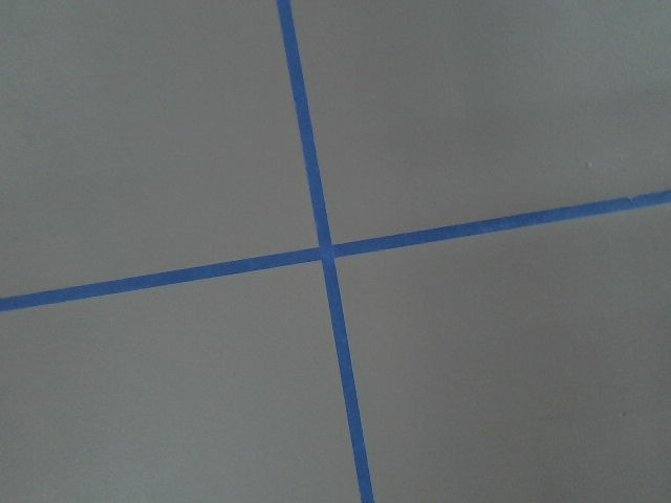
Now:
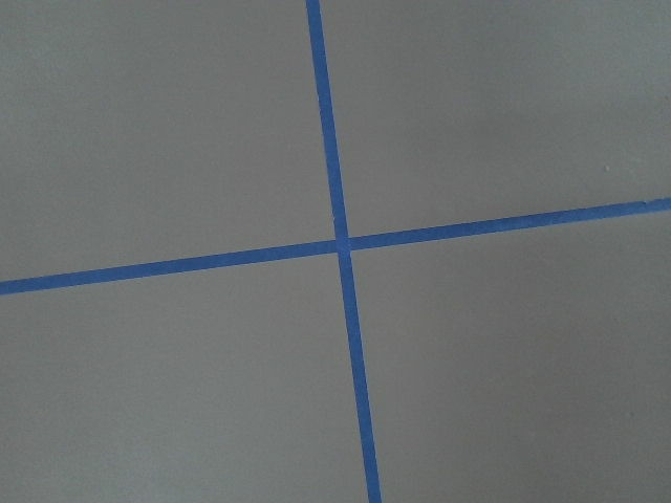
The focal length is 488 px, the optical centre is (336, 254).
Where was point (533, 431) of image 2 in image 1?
[525, 433]
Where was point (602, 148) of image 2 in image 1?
[583, 145]
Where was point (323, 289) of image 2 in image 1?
[308, 298]
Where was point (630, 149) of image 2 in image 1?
[612, 145]
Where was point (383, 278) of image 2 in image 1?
[368, 284]
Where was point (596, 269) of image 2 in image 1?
[582, 268]
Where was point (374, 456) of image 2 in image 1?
[366, 463]
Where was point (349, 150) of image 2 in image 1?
[329, 157]
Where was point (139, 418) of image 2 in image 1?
[129, 433]
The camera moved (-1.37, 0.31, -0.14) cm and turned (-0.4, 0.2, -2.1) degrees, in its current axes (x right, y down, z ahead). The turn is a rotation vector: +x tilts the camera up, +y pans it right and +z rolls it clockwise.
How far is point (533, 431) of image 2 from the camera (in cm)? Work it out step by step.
Same point in image 1: (525, 433)
Lens distortion: small
Corrected for the turn = (525, 433) rotated by (0.4, -0.2, 2.1) degrees = (516, 436)
Shift in x = 516 - 533 = -17 px
Pixels from centre = 516 - 336 = 180 px
Depth = (focal length * move right - pixels from centre * move ahead) / shift = (488 * (-1.37) - 180 * (-0.14)) / (-17) = (-668.56 - (-25.2)) / (-17) = -643.36 / (-17) = 37.8 cm
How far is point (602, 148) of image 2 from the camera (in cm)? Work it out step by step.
Same point in image 1: (583, 145)
Lens distortion: small
Corrected for the turn = (583, 145) rotated by (0.4, -0.2, 2.1) degrees = (585, 151)
Shift in x = 585 - 602 = -17 px
Pixels from centre = 585 - 336 = 249 px
Depth = (focal length * move right - pixels from centre * move ahead) / shift = (488 * (-1.37) - 249 * (-0.14)) / (-17) = (-668.56 - (-34.86)) / (-17) = -633.7 / (-17) = 37.3 cm
